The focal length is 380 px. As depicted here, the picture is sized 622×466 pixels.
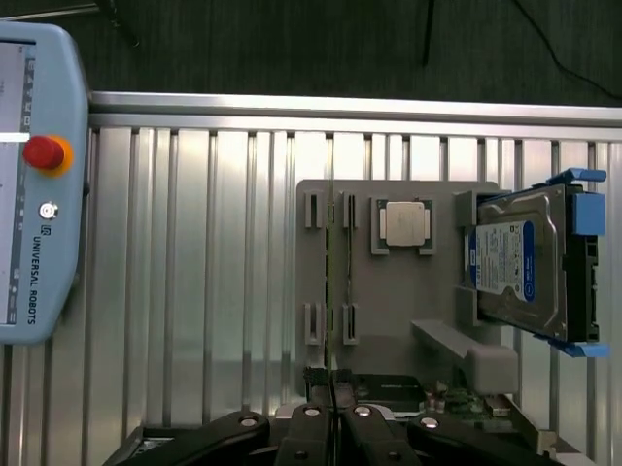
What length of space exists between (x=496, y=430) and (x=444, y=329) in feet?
0.414

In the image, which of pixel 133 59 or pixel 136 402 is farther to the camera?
pixel 133 59

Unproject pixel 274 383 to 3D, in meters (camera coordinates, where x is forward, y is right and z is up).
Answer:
(0.385, -0.036, -0.148)

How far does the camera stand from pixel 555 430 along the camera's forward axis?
1.292 ft

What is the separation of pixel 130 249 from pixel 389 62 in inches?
45.68

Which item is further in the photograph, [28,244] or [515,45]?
[515,45]

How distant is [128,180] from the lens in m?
0.386

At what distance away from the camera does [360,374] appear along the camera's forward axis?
37.8 cm

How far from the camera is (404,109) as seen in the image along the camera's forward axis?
398mm

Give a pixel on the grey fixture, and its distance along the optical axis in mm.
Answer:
(388, 321), 382 mm

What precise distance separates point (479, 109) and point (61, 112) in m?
0.411

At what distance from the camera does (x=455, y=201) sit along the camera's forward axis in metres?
0.388

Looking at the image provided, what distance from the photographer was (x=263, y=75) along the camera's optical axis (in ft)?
4.106

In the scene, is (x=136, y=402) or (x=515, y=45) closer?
(x=136, y=402)

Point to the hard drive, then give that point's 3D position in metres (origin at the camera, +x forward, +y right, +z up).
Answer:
(526, 257), at (0.278, 0.158, -0.015)

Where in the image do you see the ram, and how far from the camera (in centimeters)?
(334,282), 38.0 centimeters

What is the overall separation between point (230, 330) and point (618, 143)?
455 millimetres

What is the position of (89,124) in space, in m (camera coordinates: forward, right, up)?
(0.387, -0.225, 0.115)

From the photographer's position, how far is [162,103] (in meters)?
0.389

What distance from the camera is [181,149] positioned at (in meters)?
0.390

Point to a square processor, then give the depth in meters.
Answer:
(404, 223), 0.372 meters
